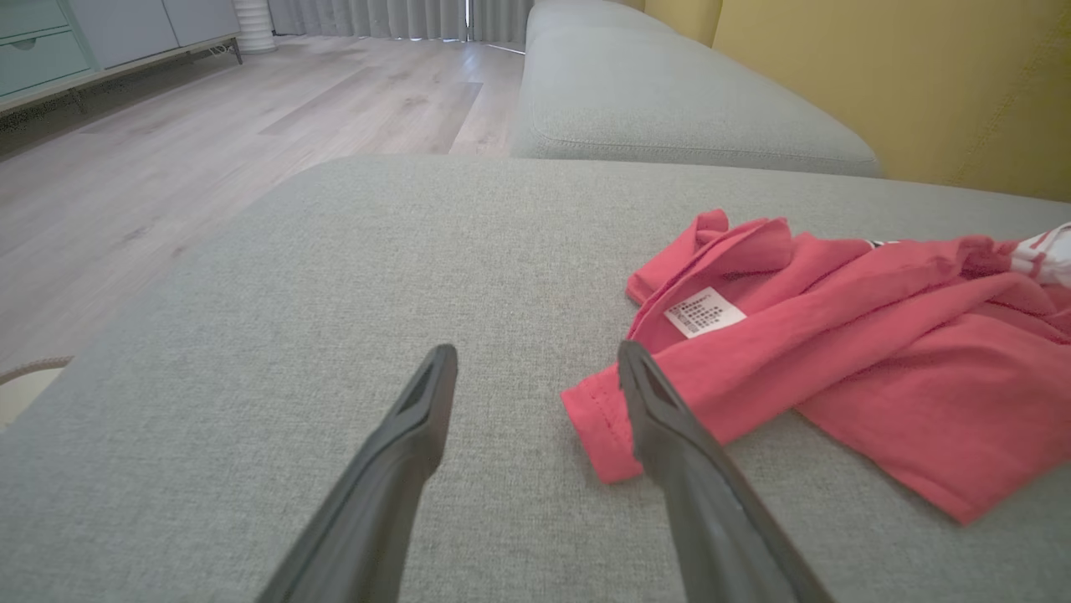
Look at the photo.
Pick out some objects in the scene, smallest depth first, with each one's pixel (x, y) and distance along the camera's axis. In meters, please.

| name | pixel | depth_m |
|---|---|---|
| red shirt | [946, 366] | 0.155 |
| grey sofa | [181, 455] | 0.164 |
| grey sofa | [607, 80] | 0.703 |

